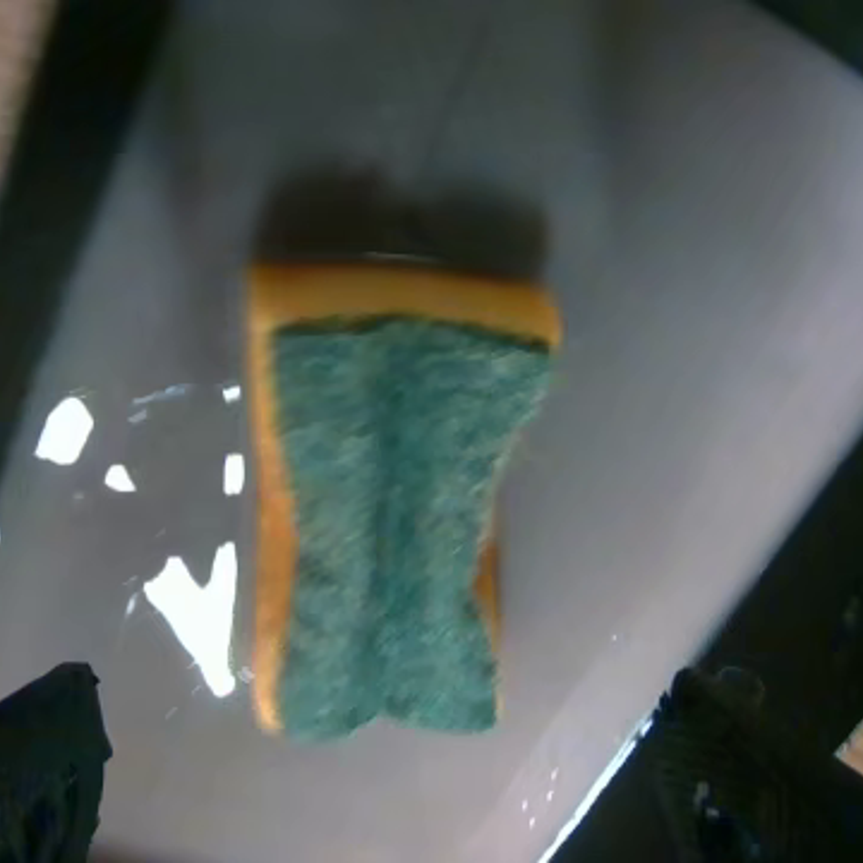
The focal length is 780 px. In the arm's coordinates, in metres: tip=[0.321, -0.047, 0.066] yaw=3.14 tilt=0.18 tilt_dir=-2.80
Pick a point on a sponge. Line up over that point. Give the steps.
Sponge: at (401, 351)
Where the gripper would land: (331, 519)
Offset right in the image ≈ 0.012 m
Offset up in the image ≈ 0.030 m
Image right, in the arm's axes = (cos(yaw), sin(yaw)) = (cos(3.14), sin(3.14)) = (-1.000, 0.002)
Image up, in the arm's axes = (-sin(yaw), cos(yaw)) = (-0.002, -1.000)
Move = offset right · image right + offset up · image up = 0.012 · (-1.000, 0.002) + 0.030 · (-0.002, -1.000) = (-0.012, -0.030) m
Target = tip + move = (0.321, -0.047) + (-0.012, -0.030) = (0.309, -0.077) m
Length of the move = √((-0.012)² + (-0.030)²) = 0.032 m
Already lined up (within 0.02 m)? 0.032 ≥ 0.02, so no
